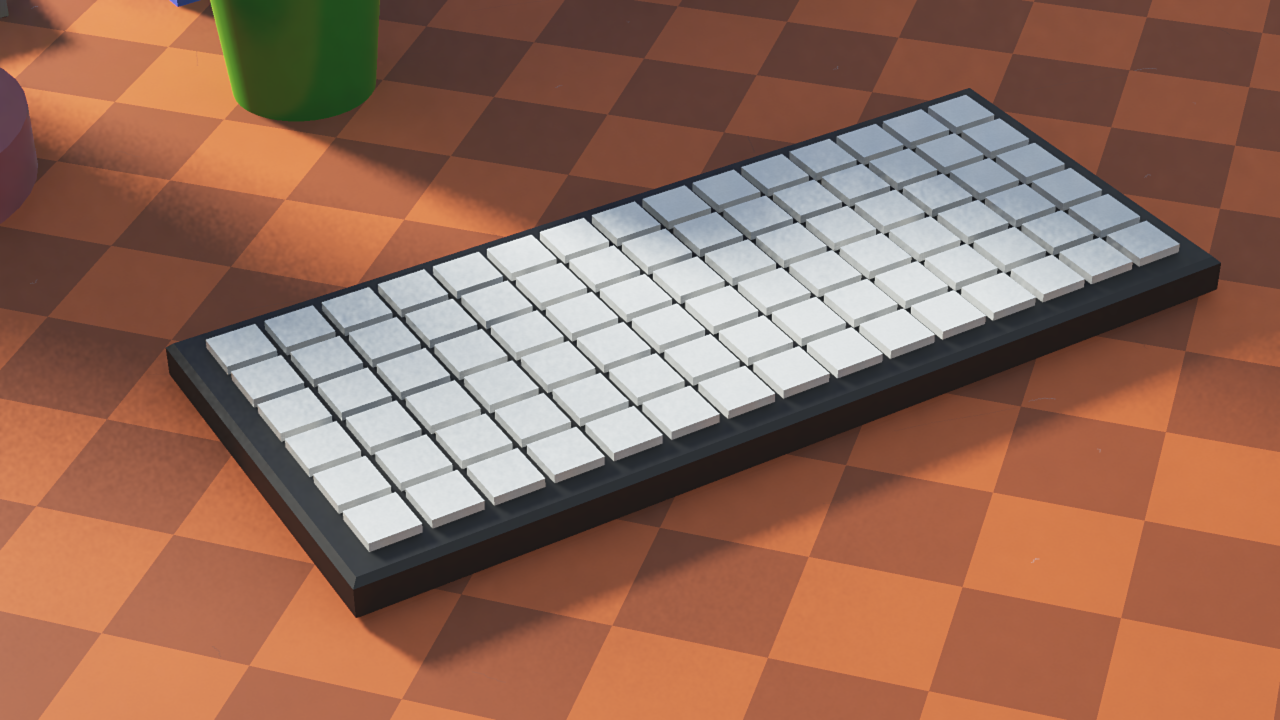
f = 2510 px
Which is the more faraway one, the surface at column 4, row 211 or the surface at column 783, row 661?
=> the surface at column 4, row 211
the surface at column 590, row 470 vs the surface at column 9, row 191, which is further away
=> The surface at column 9, row 191 is further away.
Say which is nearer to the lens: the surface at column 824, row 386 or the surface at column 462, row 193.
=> The surface at column 824, row 386 is closer.
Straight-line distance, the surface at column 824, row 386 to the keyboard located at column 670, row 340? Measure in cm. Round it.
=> About 5 cm.
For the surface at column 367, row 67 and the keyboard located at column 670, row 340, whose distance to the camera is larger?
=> That's the surface at column 367, row 67.
